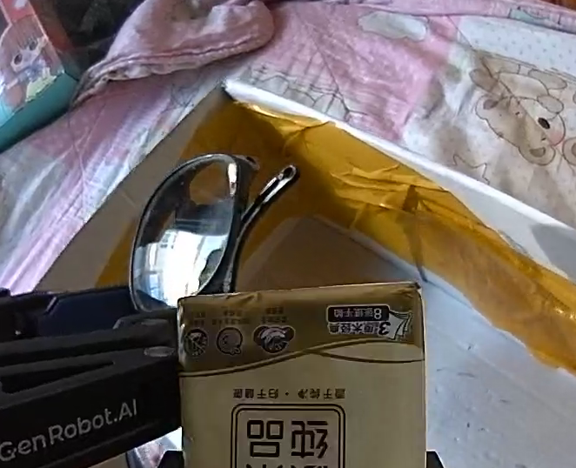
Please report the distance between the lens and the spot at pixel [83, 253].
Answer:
It's about 240 mm away.
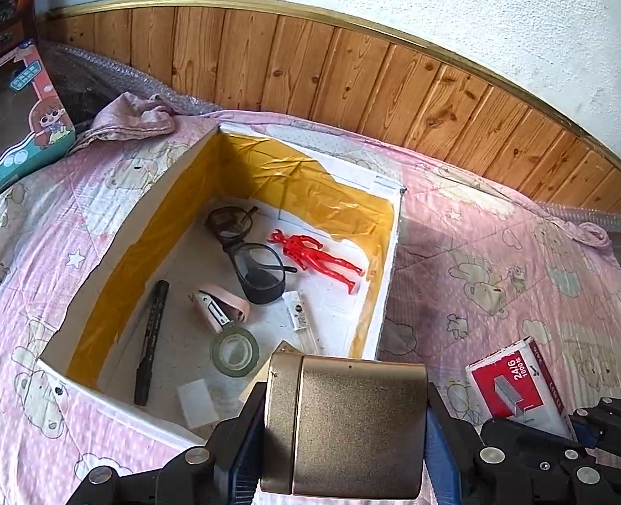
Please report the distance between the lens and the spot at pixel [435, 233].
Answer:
It's about 507 mm away.
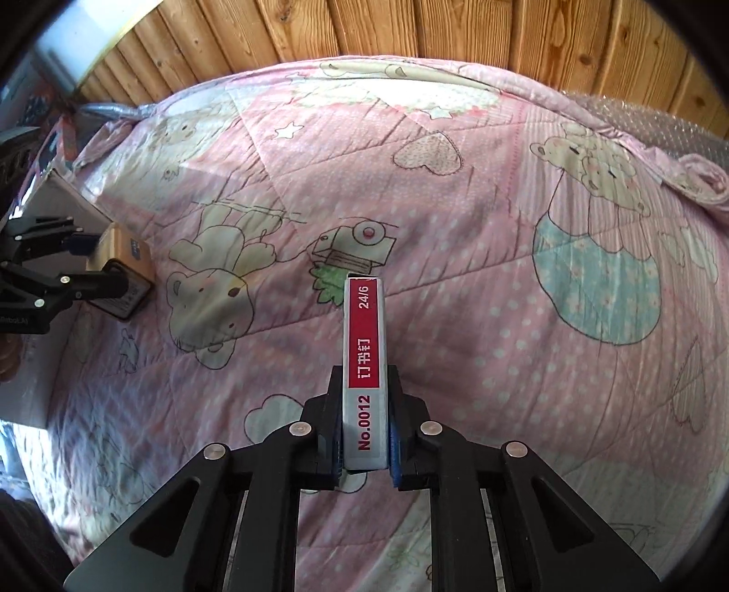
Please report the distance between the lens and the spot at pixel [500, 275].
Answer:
It's about 134 mm away.
